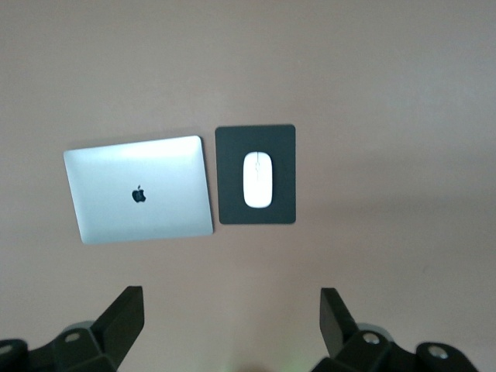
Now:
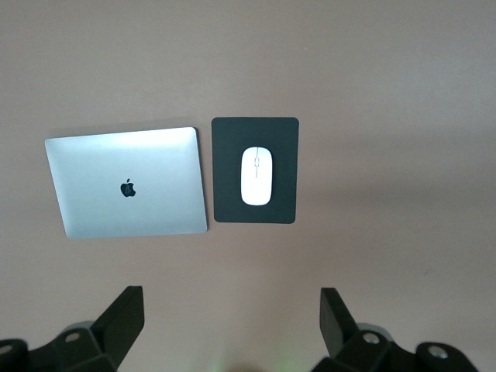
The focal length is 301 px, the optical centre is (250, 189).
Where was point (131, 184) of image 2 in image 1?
[141, 191]
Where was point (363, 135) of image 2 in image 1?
[355, 138]
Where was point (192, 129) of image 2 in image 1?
[197, 137]
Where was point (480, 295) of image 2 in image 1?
[478, 290]
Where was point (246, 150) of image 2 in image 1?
[247, 156]
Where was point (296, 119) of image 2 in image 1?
[293, 126]
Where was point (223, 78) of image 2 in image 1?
[225, 91]
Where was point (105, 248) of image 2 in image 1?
[118, 252]
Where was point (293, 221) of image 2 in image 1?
[294, 221]
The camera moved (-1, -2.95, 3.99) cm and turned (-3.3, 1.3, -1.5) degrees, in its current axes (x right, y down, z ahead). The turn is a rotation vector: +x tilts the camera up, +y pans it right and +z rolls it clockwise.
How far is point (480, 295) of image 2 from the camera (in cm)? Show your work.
In image 1: (478, 290)
Lens distortion: small
With the camera's turn undone = (478, 290) rotated by (3.3, -1.3, 1.5) degrees = (461, 275)
Disparity in y = 275 − 295 = -20 px
Pixels from centre = 275 − 189 = 86 px
Depth = (focal length × move down − pixels from centre × move ahead) ÷ disparity = (301 × (-2.95) − 86 × 3.99) ÷ (-20) = (-887.95 − 343.14) ÷ (-20) = -1231.09 ÷ (-20) = 61.6 cm
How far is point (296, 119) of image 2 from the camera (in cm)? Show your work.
In image 1: (293, 126)
Lens distortion: small
With the camera's turn undone = (293, 126) rotated by (3.3, -1.3, 1.5) degrees = (288, 109)
Disparity in y = 109 − 119 = -10 px
Pixels from centre = 109 − 189 = -80 px
Depth = (focal length × move down − pixels from centre × move ahead) ÷ disparity = (301 × (-2.95) − (-80) × 3.99) ÷ (-10) = (-887.95 − (-319.2)) ÷ (-10) = -568.75 ÷ (-10) = 56.9 cm
